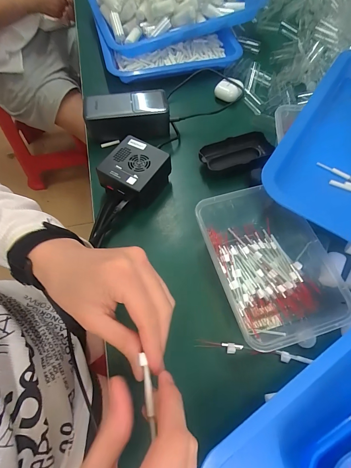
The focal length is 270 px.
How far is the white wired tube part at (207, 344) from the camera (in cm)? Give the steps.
Opposite edges: (195, 344), (242, 349)
Real span ~ 5.3 cm
Apparent span = sqrt((242 - 195)**2 + (349 - 344)**2) = 47 px
Depth = focal length * real span / apparent span = 270 * 5.3 / 47 = 30.4 cm
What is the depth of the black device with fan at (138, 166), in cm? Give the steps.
Opposite edges: (105, 157), (165, 186)
Real span ~ 9.4 cm
Apparent span = sqrt((165 - 105)**2 + (186 - 157)**2) = 67 px
Depth = focal length * real span / apparent span = 270 * 9.4 / 67 = 37.9 cm
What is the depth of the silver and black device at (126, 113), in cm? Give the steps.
Opposite edges: (84, 121), (169, 113)
Real span ~ 13.8 cm
Apparent span = sqrt((169 - 84)**2 + (121 - 113)**2) = 85 px
Depth = focal length * real span / apparent span = 270 * 13.8 / 85 = 43.8 cm
